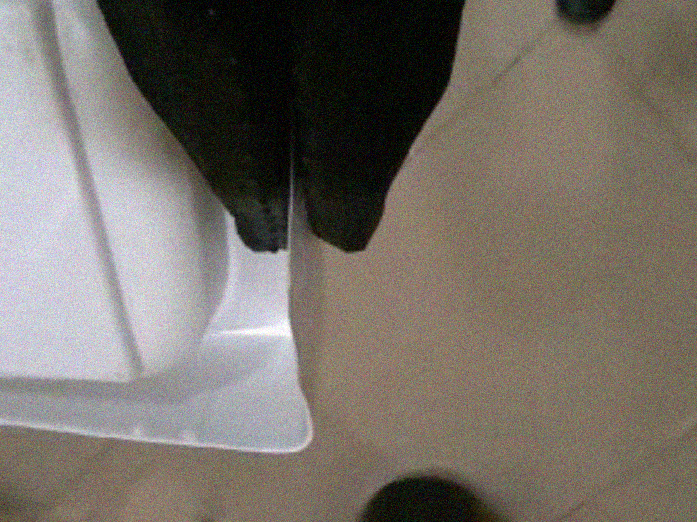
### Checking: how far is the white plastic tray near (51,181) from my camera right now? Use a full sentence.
As far as I can tell, the white plastic tray near (51,181) is 9.2 cm from the camera.

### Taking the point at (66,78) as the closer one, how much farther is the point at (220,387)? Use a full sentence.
Taking the point at (66,78) as the reference, the point at (220,387) is farther away by 2.9 cm.

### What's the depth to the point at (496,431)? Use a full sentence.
Relative to the camera, the point at (496,431) sits at a depth of 85.2 cm.

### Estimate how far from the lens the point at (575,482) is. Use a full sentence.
The point at (575,482) is at a depth of 87.1 cm.

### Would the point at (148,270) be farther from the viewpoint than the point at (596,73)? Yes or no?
No.

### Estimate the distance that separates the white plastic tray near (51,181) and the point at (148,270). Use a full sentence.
Taking depth into account, the white plastic tray near (51,181) and the point at (148,270) are 2.1 cm apart.

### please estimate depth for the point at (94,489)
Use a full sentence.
As far as I can tell, the point at (94,489) is 86.0 cm from the camera.

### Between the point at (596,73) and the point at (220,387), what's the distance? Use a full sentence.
The point at (220,387) lies at a distance from the point at (596,73) of about 65.4 cm.

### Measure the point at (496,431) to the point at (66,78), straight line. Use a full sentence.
From the point at (496,431) to the point at (66,78) it is 85.1 cm.

